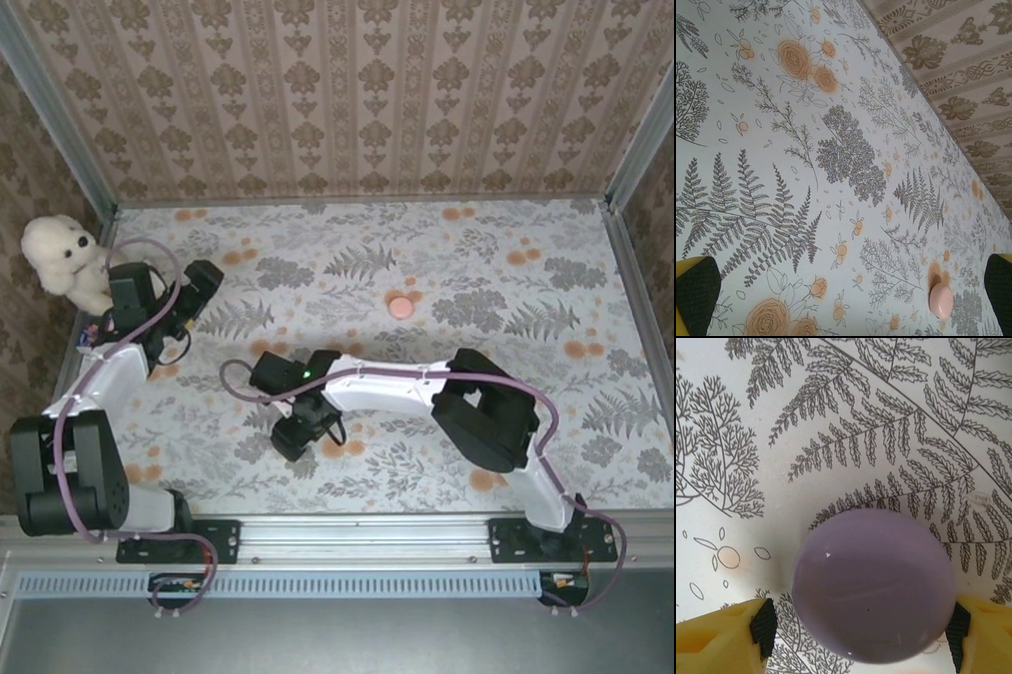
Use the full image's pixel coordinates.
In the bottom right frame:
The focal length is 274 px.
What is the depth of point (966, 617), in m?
0.078
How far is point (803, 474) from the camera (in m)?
0.088
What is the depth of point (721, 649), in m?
0.060
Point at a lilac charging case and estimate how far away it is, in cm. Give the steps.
Position in the image: (873, 586)
Opposite edges: (794, 575), (955, 597)
Span in pixels = √((955 − 794)² + (597 − 575)²) = 162 px
Physical span ≈ 4.7 cm
Distance = focal length × physical span ÷ span in pixels = 274 × 4.7 ÷ 162 = 7.9 cm
